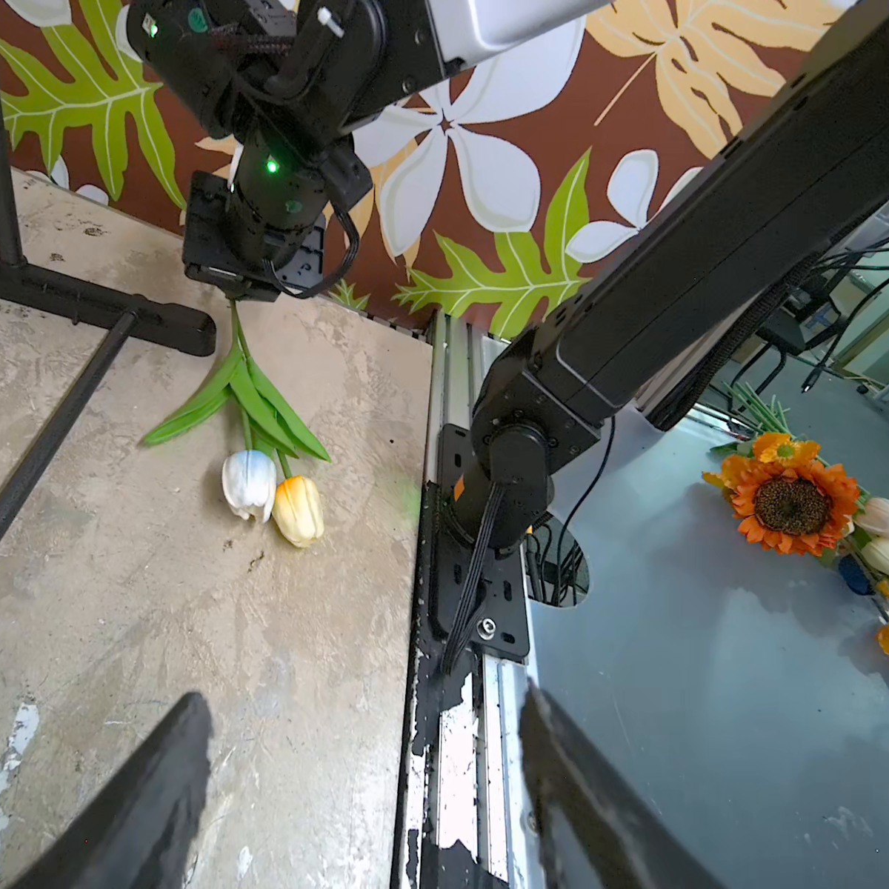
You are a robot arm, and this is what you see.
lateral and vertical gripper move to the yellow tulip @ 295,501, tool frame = Left 5 centimetres, down 10 centimetres
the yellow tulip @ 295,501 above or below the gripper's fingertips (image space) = Above
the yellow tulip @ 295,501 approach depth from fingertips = 22 centimetres
